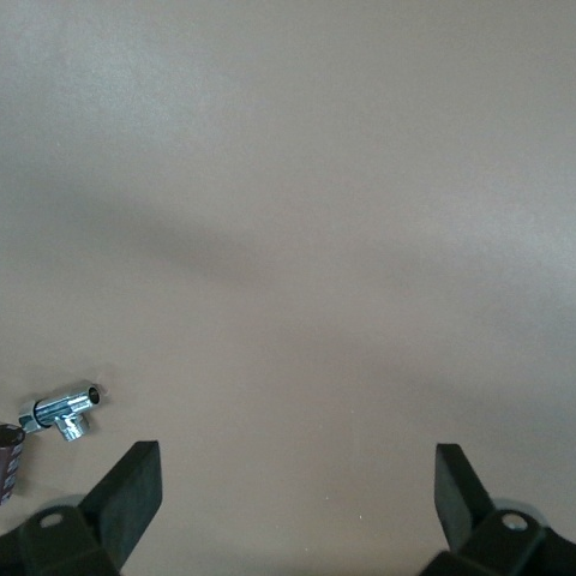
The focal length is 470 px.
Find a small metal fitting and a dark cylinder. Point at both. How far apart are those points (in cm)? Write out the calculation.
Small metal fitting: at (63, 411), depth ≈ 36.3 cm
Dark cylinder: at (1, 443), depth ≈ 36.7 cm
Offset across the image ≈ 5.8 cm
Depth offset = 36.7 − 36.3 = 0.4 cm
Total distance = √(offset across the image² + depth offset²) = √(5.8² + 0.4²) = 5.8 cm
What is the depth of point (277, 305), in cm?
36.4
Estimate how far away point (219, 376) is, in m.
0.38
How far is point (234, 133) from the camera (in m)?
0.33
